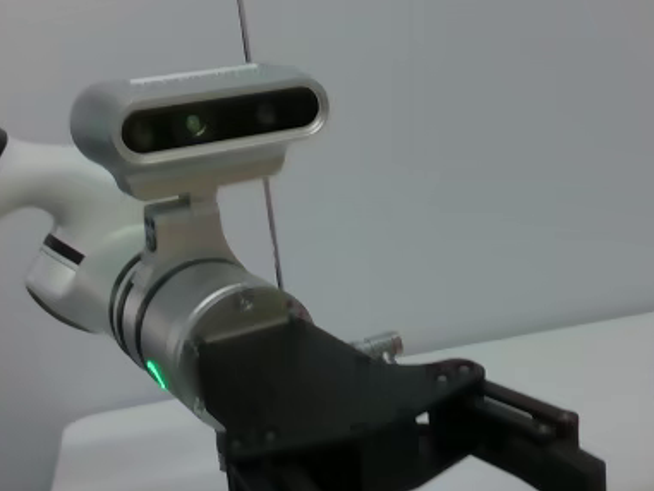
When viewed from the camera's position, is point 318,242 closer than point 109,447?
No

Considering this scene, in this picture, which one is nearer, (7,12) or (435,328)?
(7,12)

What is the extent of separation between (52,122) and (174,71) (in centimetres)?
10.2

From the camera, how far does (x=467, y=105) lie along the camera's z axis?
2.862 feet

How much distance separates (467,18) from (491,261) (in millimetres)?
208

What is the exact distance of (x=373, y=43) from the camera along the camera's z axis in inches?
33.44

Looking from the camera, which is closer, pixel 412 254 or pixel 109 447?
pixel 109 447

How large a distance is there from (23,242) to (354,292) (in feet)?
0.884

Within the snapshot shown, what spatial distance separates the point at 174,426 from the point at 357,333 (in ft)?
0.631

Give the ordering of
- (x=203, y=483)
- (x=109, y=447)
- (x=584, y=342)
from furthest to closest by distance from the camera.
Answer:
(x=584, y=342), (x=109, y=447), (x=203, y=483)

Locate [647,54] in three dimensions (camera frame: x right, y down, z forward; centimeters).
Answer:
(27.8, -16.6, 89.6)

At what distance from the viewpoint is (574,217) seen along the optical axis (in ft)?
2.968

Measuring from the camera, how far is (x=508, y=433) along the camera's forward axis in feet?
1.075

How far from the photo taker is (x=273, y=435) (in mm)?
317

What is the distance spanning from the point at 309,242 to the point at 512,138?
0.642 feet

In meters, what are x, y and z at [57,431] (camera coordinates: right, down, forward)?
(-0.211, 0.146, 0.826)

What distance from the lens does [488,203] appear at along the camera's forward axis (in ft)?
2.912

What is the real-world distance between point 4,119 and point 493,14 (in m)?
0.402

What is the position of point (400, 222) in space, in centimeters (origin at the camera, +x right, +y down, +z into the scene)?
(6.2, -2.0, 87.6)

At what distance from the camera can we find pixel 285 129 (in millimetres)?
392

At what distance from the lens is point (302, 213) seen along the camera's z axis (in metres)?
0.860

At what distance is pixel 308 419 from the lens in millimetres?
321

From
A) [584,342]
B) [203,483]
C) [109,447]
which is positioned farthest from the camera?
[584,342]
